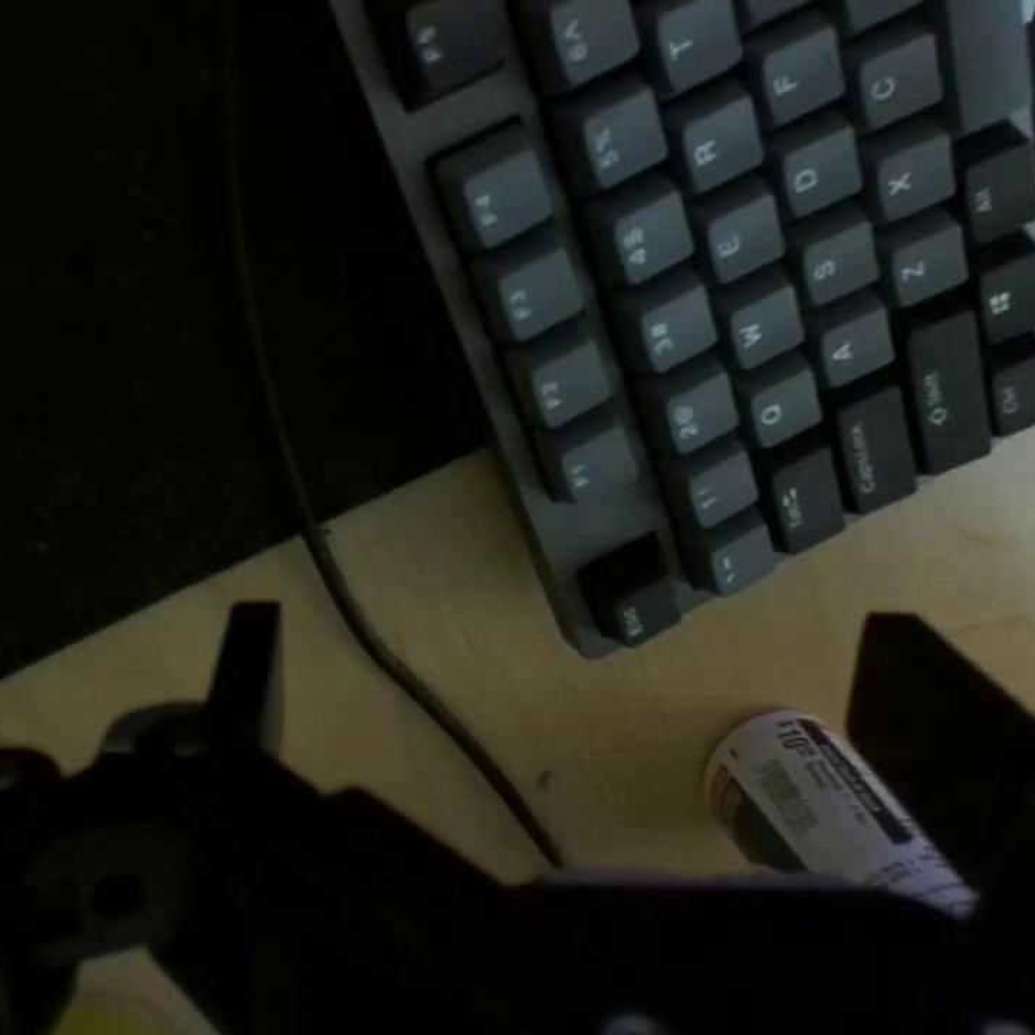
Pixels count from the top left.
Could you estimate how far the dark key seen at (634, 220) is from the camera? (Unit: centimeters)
~19.1 cm
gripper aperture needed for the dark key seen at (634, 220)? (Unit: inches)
~0.7 in
